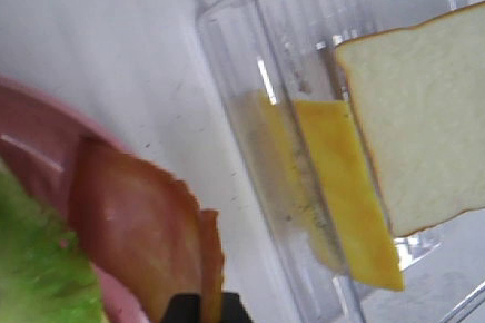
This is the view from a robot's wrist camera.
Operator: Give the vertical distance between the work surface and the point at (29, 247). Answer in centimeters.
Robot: 3.0 cm
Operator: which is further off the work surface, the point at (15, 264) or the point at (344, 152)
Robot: The point at (344, 152)
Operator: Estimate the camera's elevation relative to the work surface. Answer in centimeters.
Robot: 22.1 cm
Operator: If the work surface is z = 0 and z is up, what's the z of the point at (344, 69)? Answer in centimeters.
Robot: 1.7 cm
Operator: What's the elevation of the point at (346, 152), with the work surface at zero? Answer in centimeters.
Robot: 7.6 cm
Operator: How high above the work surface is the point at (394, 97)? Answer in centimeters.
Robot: 3.2 cm
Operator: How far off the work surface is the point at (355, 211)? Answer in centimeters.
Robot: 6.9 cm
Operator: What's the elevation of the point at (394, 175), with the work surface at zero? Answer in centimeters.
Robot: 2.6 cm
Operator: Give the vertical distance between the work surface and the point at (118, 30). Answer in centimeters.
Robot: 0.0 cm
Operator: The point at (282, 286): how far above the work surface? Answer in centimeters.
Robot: 0.0 cm
